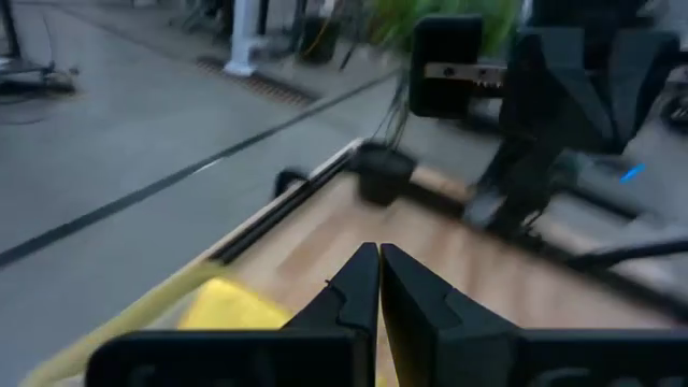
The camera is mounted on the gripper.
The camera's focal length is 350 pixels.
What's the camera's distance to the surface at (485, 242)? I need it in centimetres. Approx. 67.1 centimetres
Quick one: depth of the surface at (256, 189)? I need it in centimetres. Approx. 208.2 centimetres
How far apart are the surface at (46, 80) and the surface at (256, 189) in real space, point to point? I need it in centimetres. Approx. 187.1 centimetres
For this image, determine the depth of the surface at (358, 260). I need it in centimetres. Approx. 9.1 centimetres
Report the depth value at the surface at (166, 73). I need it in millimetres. Approx. 3212 millimetres
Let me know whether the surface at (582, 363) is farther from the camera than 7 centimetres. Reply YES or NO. NO
